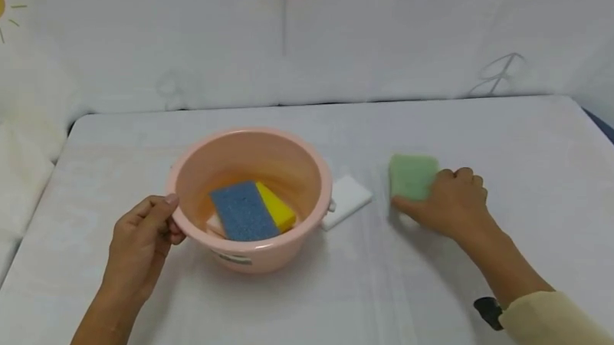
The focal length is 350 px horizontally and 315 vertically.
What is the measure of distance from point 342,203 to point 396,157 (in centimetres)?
13.3

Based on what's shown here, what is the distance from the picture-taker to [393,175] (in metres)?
0.585

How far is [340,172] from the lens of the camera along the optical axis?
602mm

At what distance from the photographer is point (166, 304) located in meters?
0.460

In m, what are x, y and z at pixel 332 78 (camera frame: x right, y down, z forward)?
(0.047, -0.203, 0.695)

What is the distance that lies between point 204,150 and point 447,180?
343 millimetres

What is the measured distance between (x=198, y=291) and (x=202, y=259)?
5.2 cm

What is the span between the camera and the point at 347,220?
57.0cm

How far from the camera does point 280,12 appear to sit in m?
0.572

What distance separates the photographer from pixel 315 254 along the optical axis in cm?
52.8

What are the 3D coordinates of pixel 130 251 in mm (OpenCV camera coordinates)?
(-181, 91, 339)

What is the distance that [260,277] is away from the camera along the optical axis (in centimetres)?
49.7

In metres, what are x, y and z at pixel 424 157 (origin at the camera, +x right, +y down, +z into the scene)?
(0.187, -0.027, 0.599)

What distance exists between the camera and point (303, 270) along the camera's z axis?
1.680 feet

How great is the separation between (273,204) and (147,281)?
0.202 metres

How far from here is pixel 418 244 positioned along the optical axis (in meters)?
0.549

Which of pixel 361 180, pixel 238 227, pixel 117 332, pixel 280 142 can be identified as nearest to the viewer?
pixel 117 332

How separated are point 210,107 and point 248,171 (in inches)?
11.02

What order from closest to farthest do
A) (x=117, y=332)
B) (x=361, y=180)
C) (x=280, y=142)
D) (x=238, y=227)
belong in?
(x=117, y=332) < (x=238, y=227) < (x=280, y=142) < (x=361, y=180)

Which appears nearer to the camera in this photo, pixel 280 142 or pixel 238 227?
pixel 238 227

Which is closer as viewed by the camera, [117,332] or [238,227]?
[117,332]

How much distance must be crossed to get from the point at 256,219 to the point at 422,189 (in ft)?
0.835
